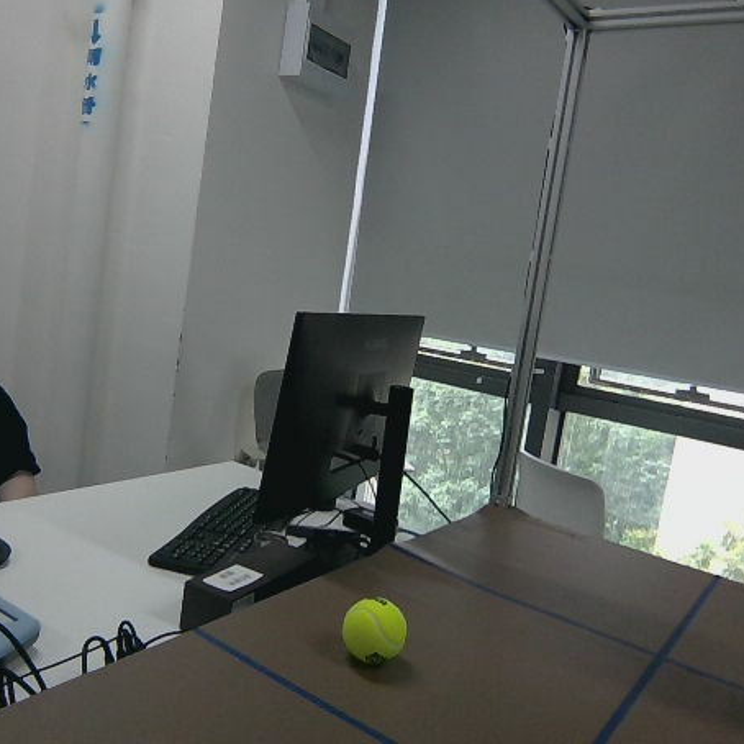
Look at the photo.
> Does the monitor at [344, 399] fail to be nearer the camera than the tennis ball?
Yes
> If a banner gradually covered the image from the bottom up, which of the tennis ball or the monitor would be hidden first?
The tennis ball
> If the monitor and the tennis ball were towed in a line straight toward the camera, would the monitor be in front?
No
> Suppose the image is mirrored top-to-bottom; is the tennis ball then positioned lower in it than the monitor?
No
